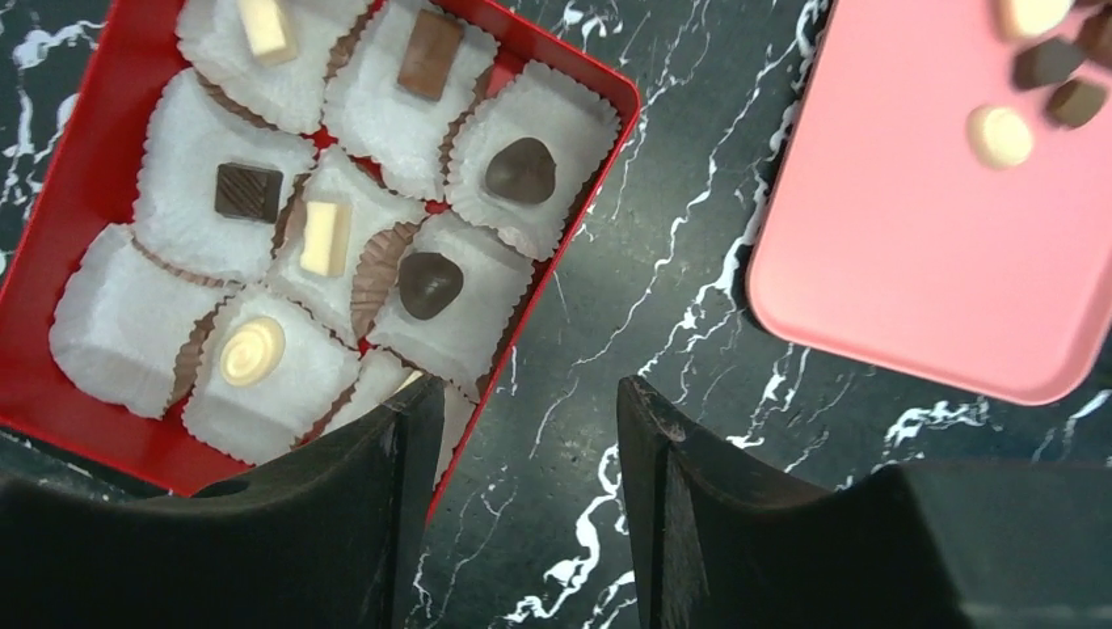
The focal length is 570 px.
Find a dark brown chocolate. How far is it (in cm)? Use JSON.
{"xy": [430, 275], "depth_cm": 28.1}
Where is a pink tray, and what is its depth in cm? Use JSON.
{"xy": [929, 271], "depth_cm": 32.5}
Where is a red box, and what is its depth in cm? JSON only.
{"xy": [144, 446], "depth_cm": 26.4}
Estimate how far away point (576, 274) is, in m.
0.310
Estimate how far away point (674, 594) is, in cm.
7.9
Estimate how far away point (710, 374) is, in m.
0.326
